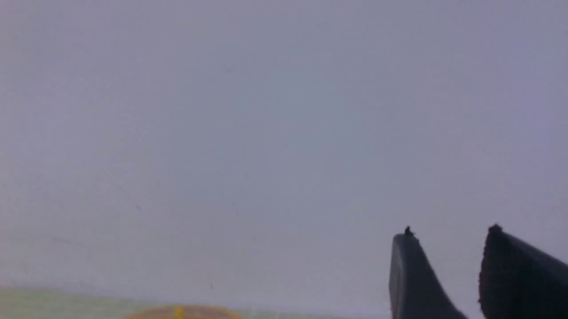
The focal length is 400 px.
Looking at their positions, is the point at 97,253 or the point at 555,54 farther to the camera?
the point at 97,253

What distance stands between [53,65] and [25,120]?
0.259ft

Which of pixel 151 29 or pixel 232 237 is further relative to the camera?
pixel 232 237

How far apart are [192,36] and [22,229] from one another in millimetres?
338

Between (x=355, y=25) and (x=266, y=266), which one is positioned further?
(x=266, y=266)

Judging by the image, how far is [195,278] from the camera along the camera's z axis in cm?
53.5

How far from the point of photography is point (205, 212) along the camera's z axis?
0.51 metres

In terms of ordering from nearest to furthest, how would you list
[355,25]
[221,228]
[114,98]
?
[355,25] → [114,98] → [221,228]

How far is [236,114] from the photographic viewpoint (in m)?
0.48

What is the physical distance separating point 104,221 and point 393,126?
382 millimetres

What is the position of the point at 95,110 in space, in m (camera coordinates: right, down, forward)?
(-0.235, -0.067, 0.483)

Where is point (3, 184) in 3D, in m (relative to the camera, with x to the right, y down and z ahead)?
(-0.367, 0.023, 0.512)

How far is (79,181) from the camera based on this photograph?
507 millimetres

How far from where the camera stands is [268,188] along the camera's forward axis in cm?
50.1

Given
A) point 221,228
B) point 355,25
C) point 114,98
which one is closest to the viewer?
point 355,25

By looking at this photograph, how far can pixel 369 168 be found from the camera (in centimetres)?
48.9

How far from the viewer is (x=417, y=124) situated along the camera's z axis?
47.4cm

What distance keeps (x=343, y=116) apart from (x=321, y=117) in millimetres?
26

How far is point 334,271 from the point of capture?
0.53 meters

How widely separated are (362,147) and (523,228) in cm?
22.7

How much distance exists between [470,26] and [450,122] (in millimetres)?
106

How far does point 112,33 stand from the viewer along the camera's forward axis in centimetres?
45.7

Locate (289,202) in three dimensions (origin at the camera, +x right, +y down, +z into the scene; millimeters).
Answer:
(-4, 45, 504)
